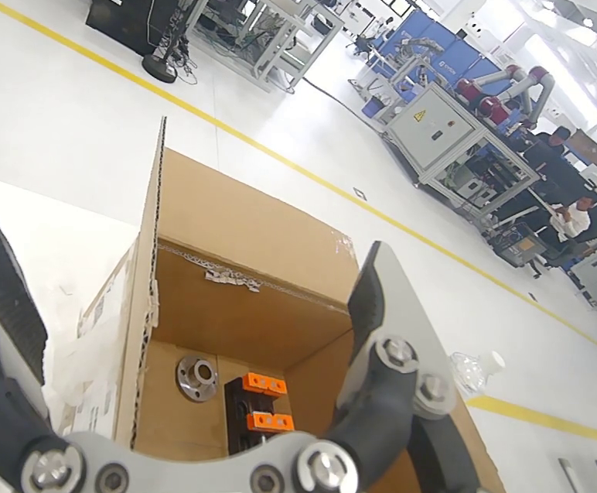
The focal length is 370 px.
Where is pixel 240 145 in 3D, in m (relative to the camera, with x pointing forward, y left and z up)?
(2.455, 0.374, 0.680)

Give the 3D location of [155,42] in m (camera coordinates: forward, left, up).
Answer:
(2.258, 0.927, 1.375)

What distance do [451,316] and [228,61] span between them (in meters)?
2.832

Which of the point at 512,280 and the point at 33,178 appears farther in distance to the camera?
the point at 512,280

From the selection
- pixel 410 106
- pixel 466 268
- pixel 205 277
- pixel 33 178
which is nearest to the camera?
pixel 205 277

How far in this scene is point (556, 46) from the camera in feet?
22.973

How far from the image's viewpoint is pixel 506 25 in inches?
272.21

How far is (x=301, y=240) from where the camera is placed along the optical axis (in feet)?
1.511

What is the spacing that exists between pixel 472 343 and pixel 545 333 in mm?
1861

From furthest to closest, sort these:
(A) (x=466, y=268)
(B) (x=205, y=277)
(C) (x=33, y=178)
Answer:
1. (A) (x=466, y=268)
2. (C) (x=33, y=178)
3. (B) (x=205, y=277)

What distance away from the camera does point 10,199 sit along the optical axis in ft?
1.280

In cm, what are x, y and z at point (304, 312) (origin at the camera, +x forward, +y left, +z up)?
(43.3, -0.6, -7.3)

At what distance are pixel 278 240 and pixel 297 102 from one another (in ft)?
12.521

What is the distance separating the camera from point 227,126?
249.4 centimetres

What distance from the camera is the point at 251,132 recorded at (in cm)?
269.4

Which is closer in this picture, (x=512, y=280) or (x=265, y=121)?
(x=265, y=121)

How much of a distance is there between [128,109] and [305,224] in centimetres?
174.8

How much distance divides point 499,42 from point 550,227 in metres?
3.702

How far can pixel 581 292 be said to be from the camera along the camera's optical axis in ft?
22.564

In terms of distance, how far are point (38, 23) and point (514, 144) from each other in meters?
4.961

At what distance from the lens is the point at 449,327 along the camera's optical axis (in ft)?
9.395

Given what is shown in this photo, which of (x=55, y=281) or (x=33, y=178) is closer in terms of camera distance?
(x=55, y=281)

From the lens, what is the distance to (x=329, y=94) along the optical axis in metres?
5.045
